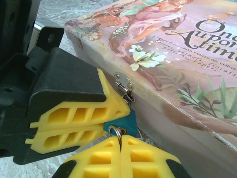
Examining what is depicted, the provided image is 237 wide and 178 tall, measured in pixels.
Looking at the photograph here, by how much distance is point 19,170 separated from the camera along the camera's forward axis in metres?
0.156

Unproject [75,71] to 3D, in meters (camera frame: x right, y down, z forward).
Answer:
(-0.025, -0.010, 0.085)

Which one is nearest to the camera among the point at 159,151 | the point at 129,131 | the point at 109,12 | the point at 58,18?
the point at 159,151

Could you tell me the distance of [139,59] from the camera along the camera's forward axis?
4.92 inches

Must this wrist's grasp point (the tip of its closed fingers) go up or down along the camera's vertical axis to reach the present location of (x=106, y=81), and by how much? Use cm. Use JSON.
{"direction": "up", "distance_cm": 4.0}

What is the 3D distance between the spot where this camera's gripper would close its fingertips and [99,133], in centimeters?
2.0

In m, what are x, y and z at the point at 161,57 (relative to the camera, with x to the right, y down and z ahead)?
(0.036, -0.027, 0.123)

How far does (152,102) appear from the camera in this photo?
0.360ft

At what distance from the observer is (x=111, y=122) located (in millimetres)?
100

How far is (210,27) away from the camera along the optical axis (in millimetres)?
146

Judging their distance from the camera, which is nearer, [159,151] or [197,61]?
[159,151]

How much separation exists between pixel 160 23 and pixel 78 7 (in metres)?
0.379

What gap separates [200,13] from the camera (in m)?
0.167

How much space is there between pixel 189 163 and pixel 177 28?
0.132 m

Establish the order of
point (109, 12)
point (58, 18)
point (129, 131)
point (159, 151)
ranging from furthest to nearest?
point (58, 18) → point (109, 12) → point (129, 131) → point (159, 151)

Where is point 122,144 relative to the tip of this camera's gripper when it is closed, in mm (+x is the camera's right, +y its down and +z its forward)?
(1, -5, -15)

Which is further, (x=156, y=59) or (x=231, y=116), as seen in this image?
(x=156, y=59)

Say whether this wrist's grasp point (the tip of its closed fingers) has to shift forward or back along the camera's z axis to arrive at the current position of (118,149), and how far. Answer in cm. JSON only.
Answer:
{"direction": "back", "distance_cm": 2.0}

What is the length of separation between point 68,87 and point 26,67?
0.025 metres

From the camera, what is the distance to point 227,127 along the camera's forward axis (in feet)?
0.263

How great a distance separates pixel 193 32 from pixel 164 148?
12.3cm

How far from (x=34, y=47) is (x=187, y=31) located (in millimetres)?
139

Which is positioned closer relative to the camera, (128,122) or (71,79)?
(71,79)

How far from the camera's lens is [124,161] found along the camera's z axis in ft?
0.205

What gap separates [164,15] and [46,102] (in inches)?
6.69

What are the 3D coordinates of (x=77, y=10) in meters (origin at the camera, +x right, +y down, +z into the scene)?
(-0.124, -0.231, 0.424)

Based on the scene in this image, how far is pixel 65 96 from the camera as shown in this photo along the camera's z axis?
6.4 cm
